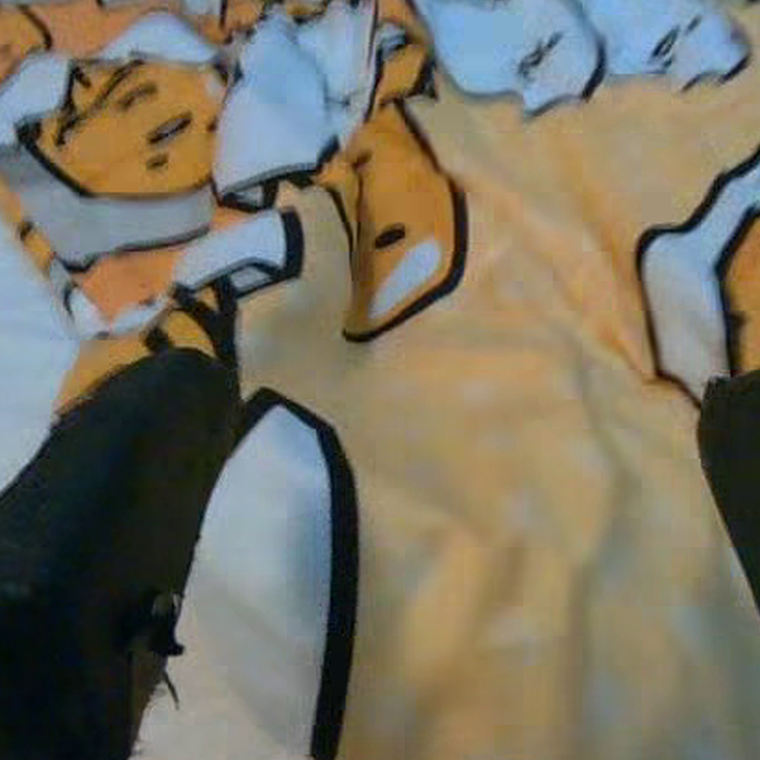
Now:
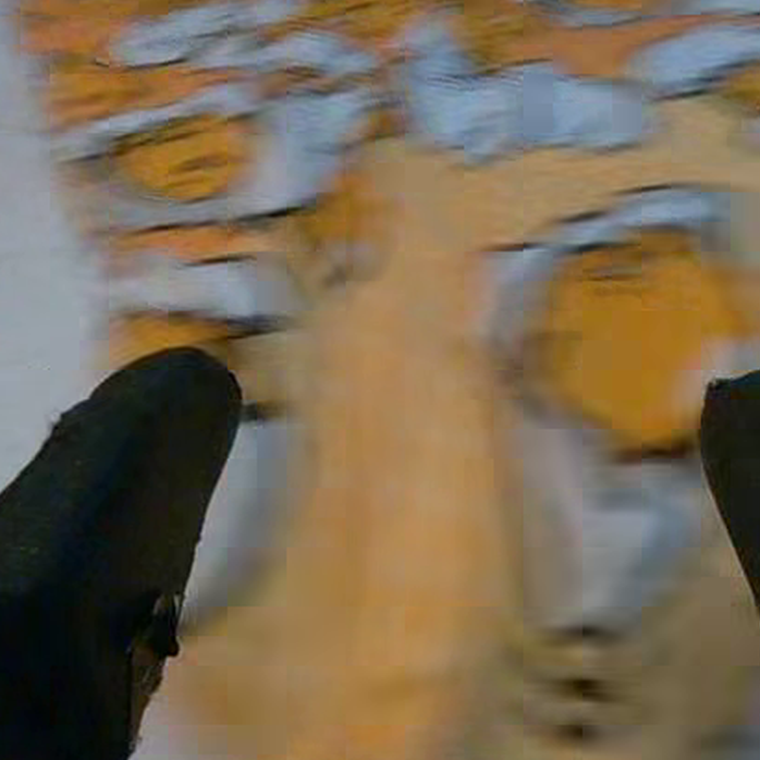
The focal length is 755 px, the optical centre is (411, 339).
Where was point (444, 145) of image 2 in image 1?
[493, 89]
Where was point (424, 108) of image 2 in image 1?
[448, 37]
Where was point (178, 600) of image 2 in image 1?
on the gripper
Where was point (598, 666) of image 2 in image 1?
out of view
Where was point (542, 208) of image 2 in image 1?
[670, 171]
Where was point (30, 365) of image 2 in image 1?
hidden
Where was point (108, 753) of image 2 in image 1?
on the gripper
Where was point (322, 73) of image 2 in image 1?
out of view
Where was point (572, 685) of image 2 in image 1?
out of view
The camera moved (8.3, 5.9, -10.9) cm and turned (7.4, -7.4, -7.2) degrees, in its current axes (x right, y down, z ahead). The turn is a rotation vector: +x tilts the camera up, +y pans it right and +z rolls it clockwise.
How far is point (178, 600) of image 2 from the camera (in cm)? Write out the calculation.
In image 1: it moves with the camera, so can't triangulate
Estimated depth ~ 8.2 cm
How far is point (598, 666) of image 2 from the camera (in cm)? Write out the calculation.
In image 1: out of view, so can't triangulate
Estimated depth ~ 25.2 cm
